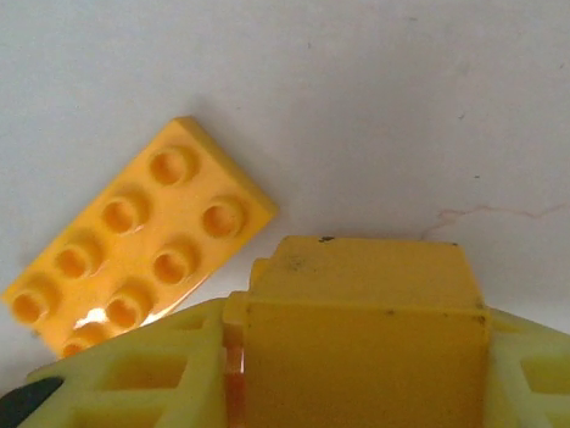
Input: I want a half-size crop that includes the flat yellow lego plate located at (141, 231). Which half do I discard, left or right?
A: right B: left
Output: A: right
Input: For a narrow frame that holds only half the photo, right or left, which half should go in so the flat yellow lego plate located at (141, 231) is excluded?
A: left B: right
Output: B: right
